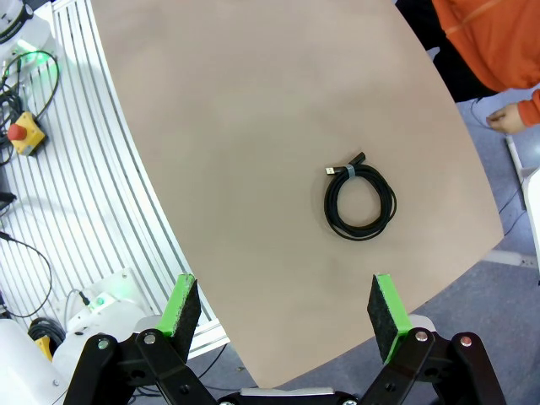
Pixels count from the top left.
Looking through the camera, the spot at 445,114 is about 0.53 m away.
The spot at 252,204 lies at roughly 0.48 m from the camera.
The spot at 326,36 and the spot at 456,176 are 0.37 m apart.
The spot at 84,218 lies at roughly 0.59 m from the camera.
